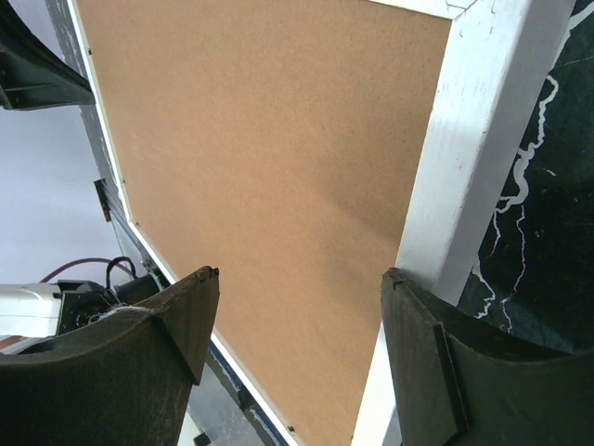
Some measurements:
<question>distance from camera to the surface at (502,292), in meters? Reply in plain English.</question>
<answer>About 0.142 m from the camera.</answer>
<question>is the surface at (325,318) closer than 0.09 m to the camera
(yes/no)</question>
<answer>No.</answer>
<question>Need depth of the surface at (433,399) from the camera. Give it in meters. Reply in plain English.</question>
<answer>Depth: 0.083 m.</answer>
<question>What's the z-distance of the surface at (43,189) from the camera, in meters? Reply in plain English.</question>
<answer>I'd estimate 0.731 m.</answer>
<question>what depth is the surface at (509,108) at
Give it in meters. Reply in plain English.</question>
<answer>That's 0.103 m.</answer>
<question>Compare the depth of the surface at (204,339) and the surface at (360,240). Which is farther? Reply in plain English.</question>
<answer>I think the surface at (360,240).</answer>
